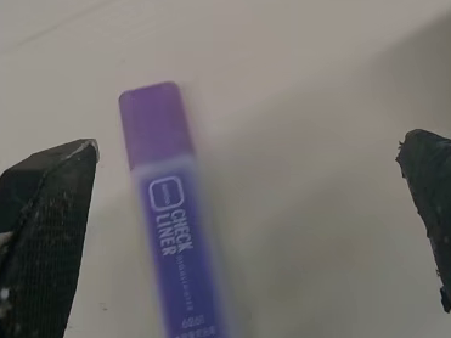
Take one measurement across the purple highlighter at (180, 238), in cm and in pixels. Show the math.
True size ≈ 2.2 cm
Edge pixels: (149, 246), (208, 232)
Apparent size = √((208 - 149)² + (246 - 232)²) = 61 px
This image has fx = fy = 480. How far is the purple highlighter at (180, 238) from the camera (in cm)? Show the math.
Depth = focal length × true size / apparent size = 480 × 2.2 / 61 = 17.3 cm
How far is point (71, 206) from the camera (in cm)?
8.7
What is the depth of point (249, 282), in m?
0.173
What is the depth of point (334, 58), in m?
0.214
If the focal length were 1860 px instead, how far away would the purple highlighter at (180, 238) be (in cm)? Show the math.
Depth = focal length × true size / apparent size = 1860 × 2.2 / 61 = 67.1 cm
